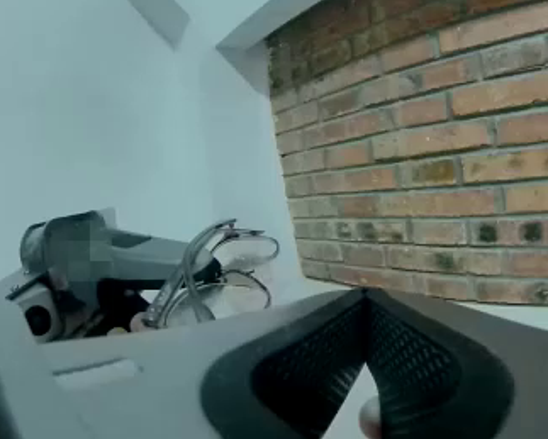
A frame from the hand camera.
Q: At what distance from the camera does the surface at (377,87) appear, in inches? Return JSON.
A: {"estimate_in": 16.8}
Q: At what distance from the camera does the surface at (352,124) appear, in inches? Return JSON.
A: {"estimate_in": 19.6}
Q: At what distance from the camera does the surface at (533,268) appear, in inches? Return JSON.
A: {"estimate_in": 11.2}
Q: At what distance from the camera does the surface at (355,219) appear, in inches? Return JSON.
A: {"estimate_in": 21.9}
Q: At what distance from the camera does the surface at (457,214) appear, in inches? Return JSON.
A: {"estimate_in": 14.5}
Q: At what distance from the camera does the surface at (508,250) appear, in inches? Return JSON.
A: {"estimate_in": 12.3}
